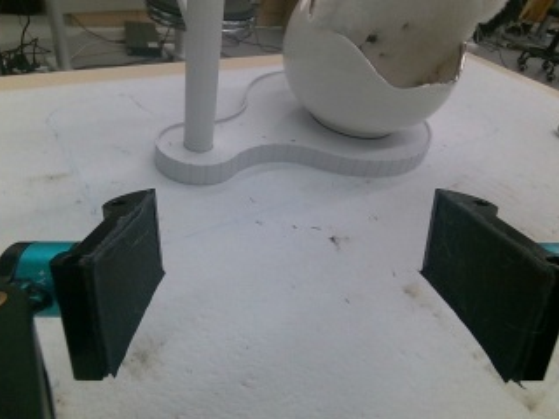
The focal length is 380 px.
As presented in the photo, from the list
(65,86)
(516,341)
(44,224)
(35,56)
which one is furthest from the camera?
(35,56)

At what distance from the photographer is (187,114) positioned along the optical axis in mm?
245

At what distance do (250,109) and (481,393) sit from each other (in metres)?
0.251

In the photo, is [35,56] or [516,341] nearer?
[516,341]

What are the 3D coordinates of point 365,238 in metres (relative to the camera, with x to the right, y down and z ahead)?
(0.054, 0.018, 0.243)

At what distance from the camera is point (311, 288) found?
204mm

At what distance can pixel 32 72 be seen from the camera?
1.627m

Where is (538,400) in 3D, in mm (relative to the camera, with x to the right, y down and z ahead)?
(119, 88, 179)

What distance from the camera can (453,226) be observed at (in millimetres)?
98

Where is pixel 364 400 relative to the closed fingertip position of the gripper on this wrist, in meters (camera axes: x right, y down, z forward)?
(0.032, 0.074, 0.049)

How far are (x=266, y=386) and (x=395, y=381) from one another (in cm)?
5.9

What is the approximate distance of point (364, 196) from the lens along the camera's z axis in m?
0.276

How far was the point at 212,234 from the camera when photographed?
0.220 m

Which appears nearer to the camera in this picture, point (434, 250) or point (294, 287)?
point (434, 250)

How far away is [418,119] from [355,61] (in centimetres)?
7.3

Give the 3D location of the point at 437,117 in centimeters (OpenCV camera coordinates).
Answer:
(16.7, -9.7, 41.0)

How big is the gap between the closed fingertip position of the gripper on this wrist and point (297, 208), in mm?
138

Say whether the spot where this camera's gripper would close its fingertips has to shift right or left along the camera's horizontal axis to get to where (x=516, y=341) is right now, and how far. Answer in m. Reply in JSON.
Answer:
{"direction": "right", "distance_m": 0.043}

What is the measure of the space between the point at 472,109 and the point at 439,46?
0.196 meters

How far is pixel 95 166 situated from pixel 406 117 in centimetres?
22.0

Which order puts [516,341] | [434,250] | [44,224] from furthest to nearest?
1. [44,224]
2. [434,250]
3. [516,341]

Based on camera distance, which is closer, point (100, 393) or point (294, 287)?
point (100, 393)

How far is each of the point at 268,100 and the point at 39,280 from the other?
291 millimetres

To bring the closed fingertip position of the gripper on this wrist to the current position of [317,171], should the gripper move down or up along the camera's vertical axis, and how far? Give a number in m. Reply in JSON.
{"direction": "up", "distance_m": 0.036}

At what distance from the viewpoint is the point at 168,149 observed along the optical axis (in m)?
0.254

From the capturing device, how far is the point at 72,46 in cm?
197.3

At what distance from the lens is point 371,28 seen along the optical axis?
25.6cm
